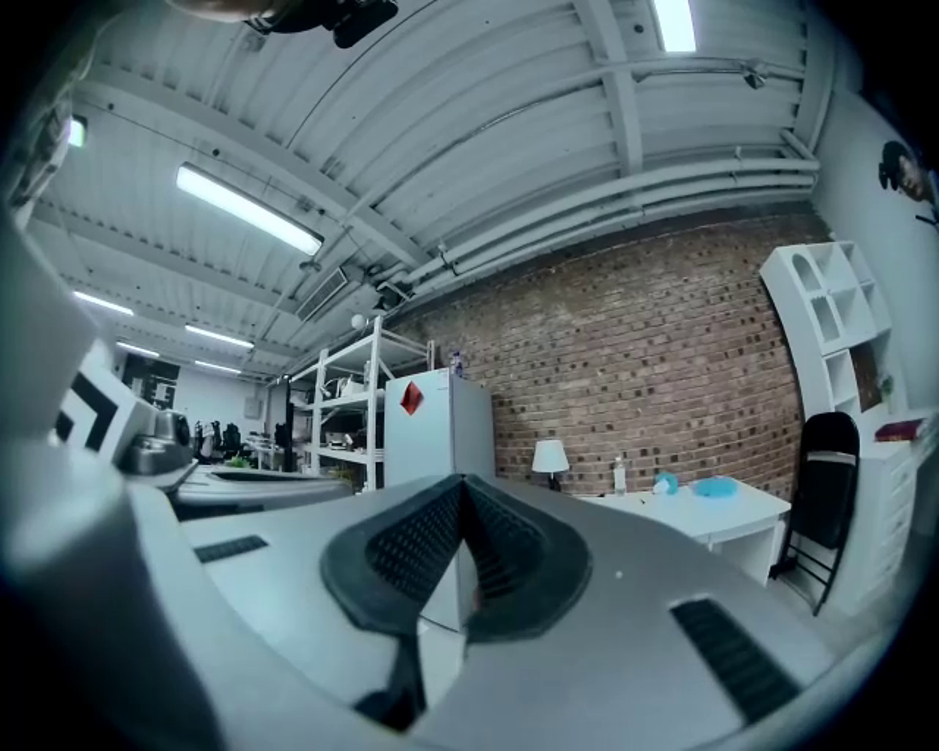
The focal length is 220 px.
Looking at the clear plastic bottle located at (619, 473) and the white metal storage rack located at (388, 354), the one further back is the white metal storage rack.
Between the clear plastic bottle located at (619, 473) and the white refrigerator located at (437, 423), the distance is 104.4 cm.
